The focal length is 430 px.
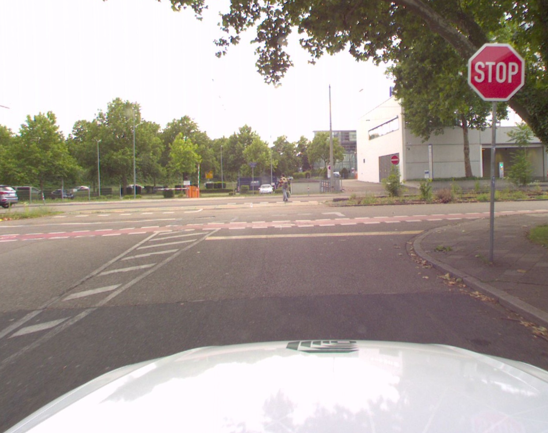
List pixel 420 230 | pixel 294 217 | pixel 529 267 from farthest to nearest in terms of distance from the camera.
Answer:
pixel 294 217 → pixel 420 230 → pixel 529 267

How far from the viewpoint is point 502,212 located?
49.3 feet

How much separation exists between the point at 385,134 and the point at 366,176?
11.9 meters

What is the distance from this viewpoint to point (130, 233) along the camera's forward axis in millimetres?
13178

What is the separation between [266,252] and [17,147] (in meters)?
69.5

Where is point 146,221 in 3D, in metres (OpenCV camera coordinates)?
(-4.78, 0.14, 17.27)

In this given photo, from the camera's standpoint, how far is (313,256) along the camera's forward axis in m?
8.30

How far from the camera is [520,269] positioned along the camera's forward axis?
19.9 feet

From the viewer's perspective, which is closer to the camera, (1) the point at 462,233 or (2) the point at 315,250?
(2) the point at 315,250

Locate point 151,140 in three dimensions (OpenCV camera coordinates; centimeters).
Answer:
(-2204, -1411, 8103)

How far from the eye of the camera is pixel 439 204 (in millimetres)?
20235

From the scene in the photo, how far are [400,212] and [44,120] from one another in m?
66.4

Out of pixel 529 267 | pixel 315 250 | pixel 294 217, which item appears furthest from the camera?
pixel 294 217

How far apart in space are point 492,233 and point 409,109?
3328 centimetres

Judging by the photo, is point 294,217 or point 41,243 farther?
point 294,217

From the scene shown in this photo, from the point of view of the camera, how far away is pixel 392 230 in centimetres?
1171

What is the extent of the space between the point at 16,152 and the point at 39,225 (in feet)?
189

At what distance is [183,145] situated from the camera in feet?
253

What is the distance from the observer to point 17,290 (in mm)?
6606

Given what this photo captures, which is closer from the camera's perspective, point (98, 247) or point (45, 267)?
point (45, 267)

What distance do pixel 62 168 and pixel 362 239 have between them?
224ft

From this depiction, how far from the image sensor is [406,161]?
44143 mm

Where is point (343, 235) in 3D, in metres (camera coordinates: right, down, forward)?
(1.86, 0.47, 10.98)
